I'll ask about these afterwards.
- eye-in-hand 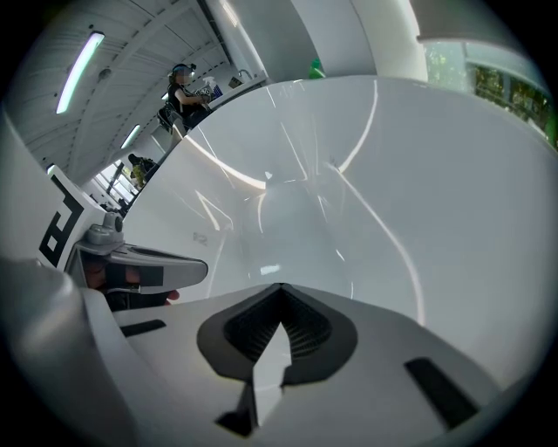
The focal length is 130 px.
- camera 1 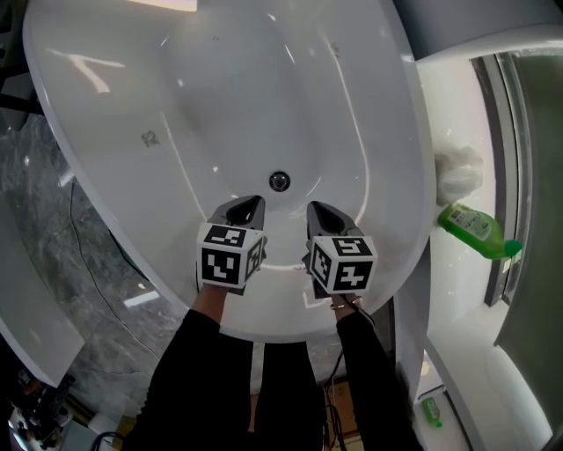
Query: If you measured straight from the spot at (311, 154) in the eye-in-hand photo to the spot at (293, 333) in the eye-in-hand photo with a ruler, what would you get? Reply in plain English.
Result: The distance is about 0.533 m.
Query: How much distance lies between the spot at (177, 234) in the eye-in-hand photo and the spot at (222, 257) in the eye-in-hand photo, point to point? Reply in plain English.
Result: Approximately 0.180 m.
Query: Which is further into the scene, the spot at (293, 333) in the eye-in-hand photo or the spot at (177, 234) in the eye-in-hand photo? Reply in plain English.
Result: It would be the spot at (177, 234) in the eye-in-hand photo.
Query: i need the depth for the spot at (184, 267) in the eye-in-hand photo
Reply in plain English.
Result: The spot at (184, 267) in the eye-in-hand photo sits about 0.111 m away.
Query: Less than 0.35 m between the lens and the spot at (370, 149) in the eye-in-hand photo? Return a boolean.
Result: True
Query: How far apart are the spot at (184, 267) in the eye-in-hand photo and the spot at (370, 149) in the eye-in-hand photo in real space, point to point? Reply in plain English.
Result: 0.302 m
